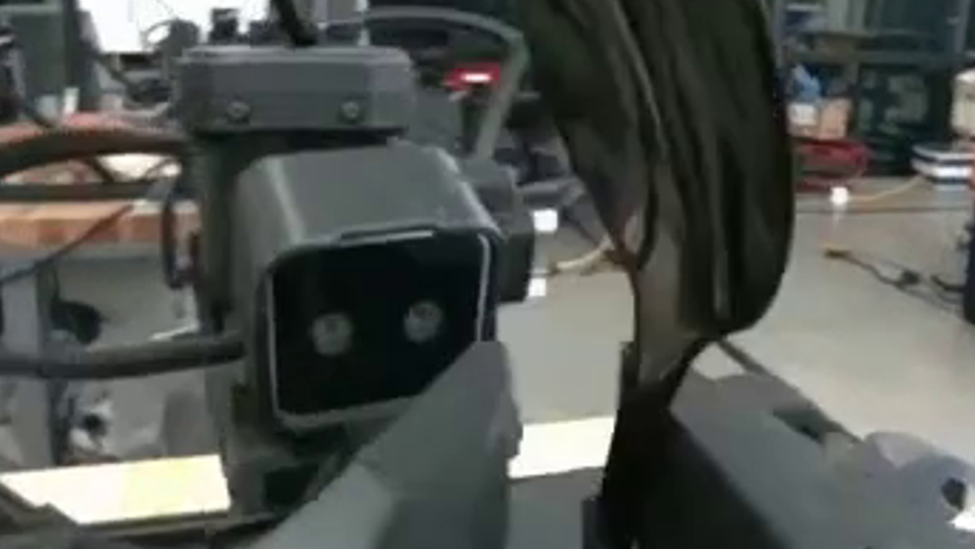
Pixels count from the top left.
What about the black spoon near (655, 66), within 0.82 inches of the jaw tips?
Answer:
No.
